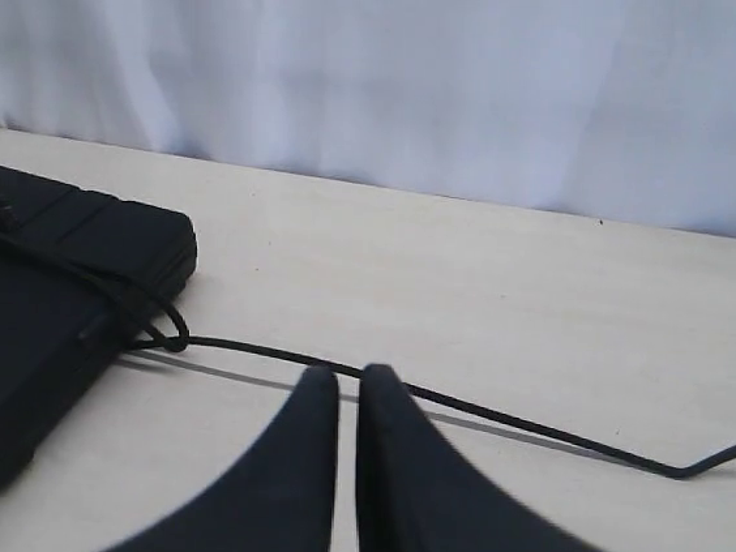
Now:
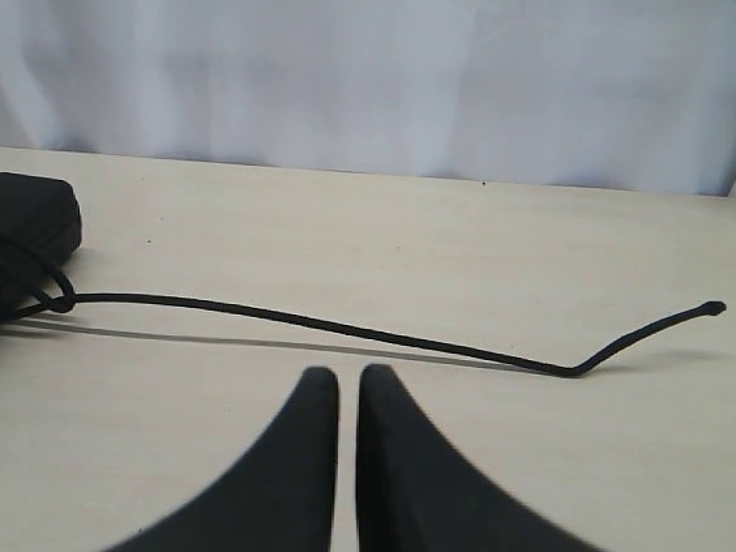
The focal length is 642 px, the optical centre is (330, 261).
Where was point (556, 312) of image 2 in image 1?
[669, 395]
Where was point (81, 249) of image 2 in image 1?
[195, 275]
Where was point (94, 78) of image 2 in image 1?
[214, 89]
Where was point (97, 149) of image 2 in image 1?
[211, 156]
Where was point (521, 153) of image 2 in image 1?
[647, 195]
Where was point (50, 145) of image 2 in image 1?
[167, 148]
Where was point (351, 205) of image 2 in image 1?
[457, 239]
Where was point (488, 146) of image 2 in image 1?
[611, 185]
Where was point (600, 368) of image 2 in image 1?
[715, 472]
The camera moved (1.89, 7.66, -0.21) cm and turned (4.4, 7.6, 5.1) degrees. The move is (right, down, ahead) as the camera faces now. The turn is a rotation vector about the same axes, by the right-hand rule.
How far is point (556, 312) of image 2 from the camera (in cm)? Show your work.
Same point in image 1: (669, 395)
Lens distortion: small
With the camera's turn undone = (669, 395) rotated by (-4.4, -7.6, -5.1) degrees = (583, 412)
Parallax in y = 412 - 312 = 100 px
Pixels from centre = 412 - 261 = 151 px
Depth = (focal length · move down - pixels from centre · move ahead) / parallax = (642 · 7.66 - 151 · (-0.21)) / 100 = (4917.72 - (-31.71)) / 100 = 4949.43 / 100 = 49.5 cm
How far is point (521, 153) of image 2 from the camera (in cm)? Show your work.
Same point in image 1: (647, 195)
Lens distortion: small
With the camera's turn undone = (647, 195) rotated by (-4.4, -7.6, -5.1) degrees = (541, 224)
Parallax in y = 224 - 153 = 71 px
Pixels from centre = 224 - 261 = -37 px
Depth = (focal length · move down - pixels from centre · move ahead) / parallax = (642 · 7.66 - (-37) · (-0.21)) / 71 = (4917.72 - 7.77) / 71 = 4909.95 / 71 = 69.2 cm
